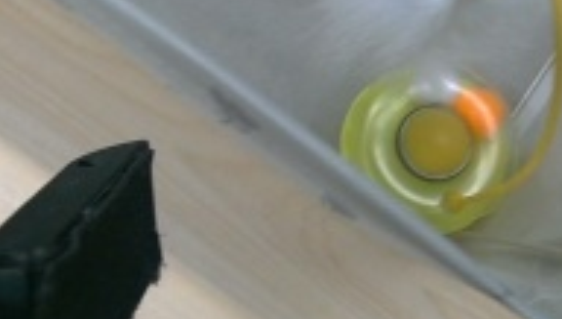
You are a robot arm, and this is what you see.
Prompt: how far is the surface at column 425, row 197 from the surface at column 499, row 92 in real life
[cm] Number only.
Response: 9.6

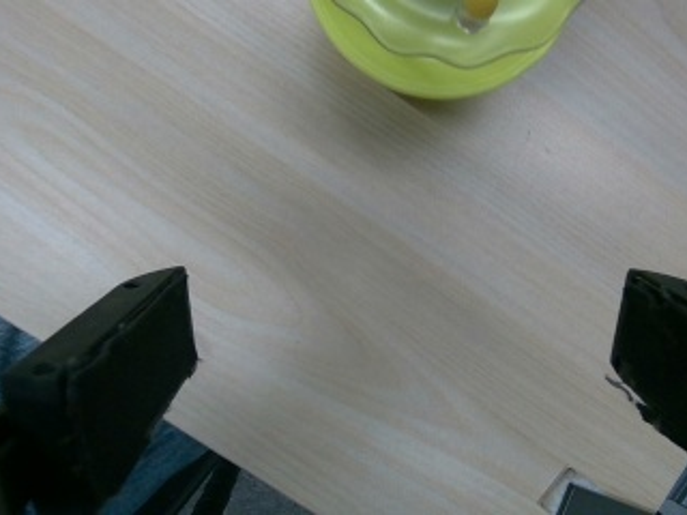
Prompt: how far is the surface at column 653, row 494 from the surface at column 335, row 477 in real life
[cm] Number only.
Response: 13.3

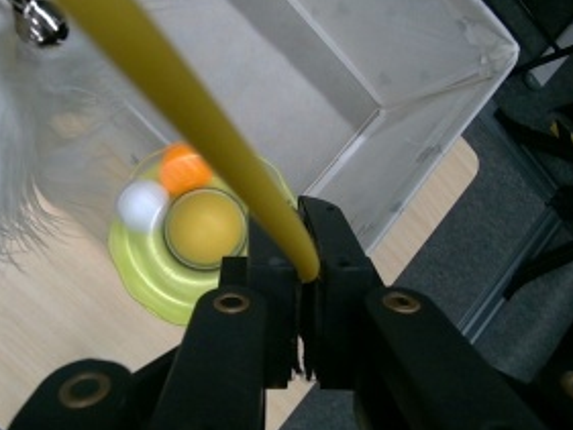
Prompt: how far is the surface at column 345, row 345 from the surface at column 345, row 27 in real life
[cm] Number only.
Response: 48.3

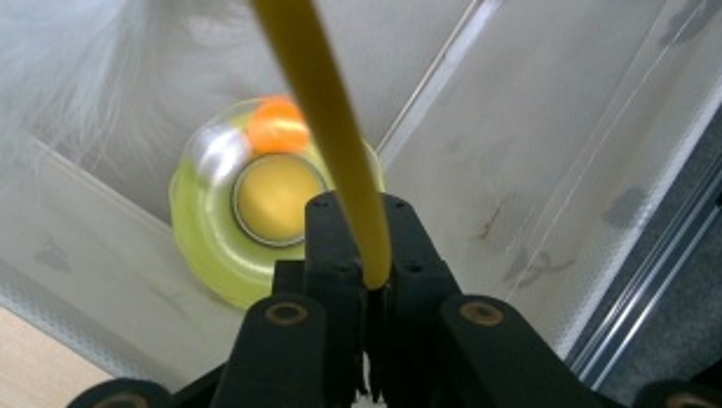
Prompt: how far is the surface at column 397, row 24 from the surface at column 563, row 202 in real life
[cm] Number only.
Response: 18.9

